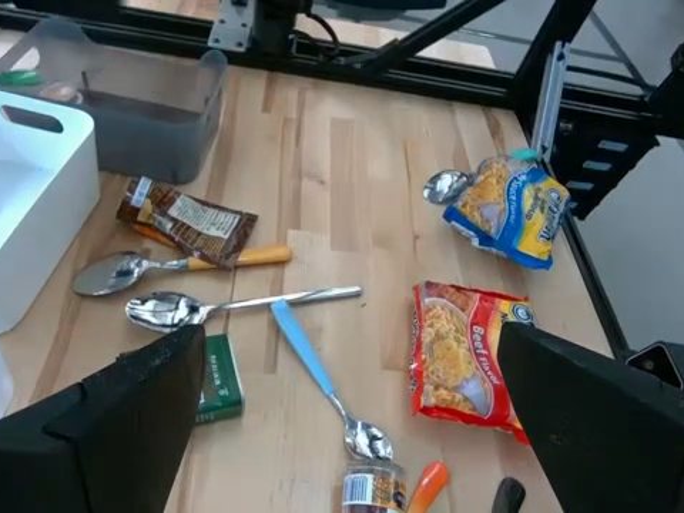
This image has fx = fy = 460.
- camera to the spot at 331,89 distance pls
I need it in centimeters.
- The camera is 63.1 centimeters from the spot at 331,89.
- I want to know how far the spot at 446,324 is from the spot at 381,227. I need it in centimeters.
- About 14.2 centimeters.
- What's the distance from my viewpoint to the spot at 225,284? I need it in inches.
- Roughly 16.1 inches.
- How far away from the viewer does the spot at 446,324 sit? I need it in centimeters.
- It's roughly 39.1 centimeters from the lens.
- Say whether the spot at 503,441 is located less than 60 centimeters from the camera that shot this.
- yep
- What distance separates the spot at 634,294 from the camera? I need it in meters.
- Depth: 1.727 meters.
